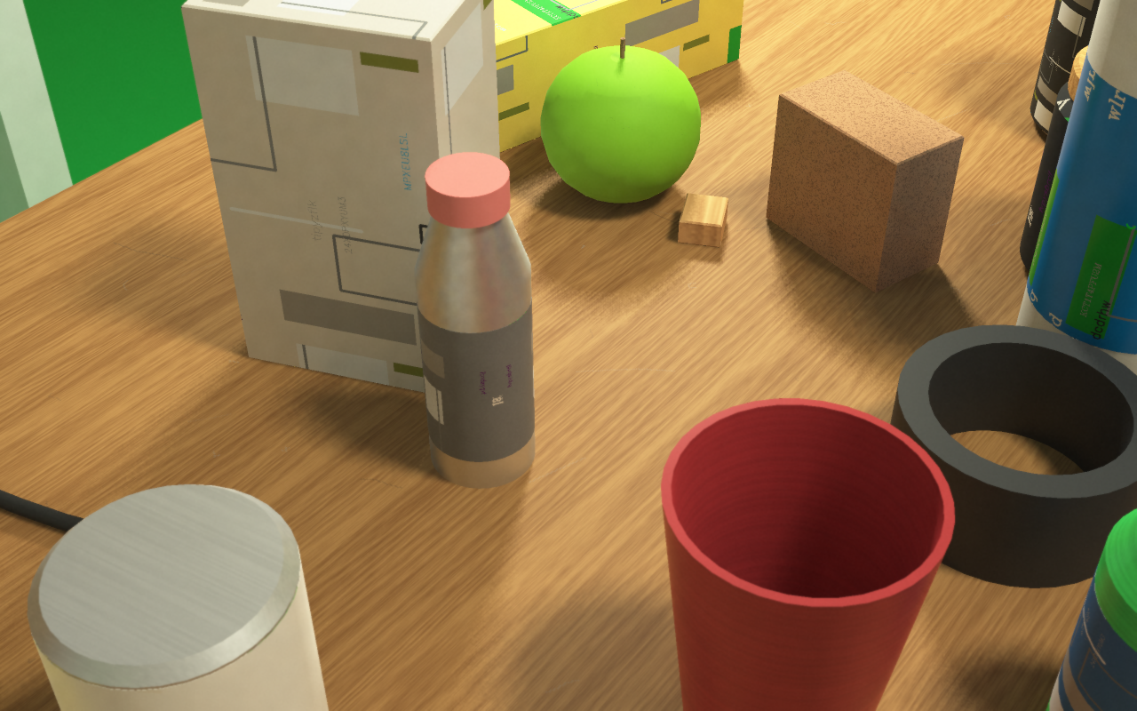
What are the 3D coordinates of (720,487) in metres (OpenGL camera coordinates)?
(0.049, -0.042, -0.441)

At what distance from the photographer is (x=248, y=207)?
1.862 ft

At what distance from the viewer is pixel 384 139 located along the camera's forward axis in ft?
1.726

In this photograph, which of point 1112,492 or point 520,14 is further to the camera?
point 520,14

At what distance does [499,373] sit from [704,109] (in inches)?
12.94

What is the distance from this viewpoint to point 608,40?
76.7 cm

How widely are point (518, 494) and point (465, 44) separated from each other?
0.179 metres

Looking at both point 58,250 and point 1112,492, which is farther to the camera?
point 58,250

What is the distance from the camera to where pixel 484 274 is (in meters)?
0.497

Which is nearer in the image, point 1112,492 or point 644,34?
point 1112,492

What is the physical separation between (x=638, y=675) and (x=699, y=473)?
9.8 centimetres

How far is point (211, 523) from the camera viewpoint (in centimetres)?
39.4

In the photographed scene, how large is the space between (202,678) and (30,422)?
10.80 inches

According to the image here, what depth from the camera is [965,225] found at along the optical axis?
705 millimetres

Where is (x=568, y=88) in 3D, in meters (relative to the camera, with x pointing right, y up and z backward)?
(0.000, 0.132, -0.682)

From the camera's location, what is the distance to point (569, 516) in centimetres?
54.8

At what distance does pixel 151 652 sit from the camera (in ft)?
1.177
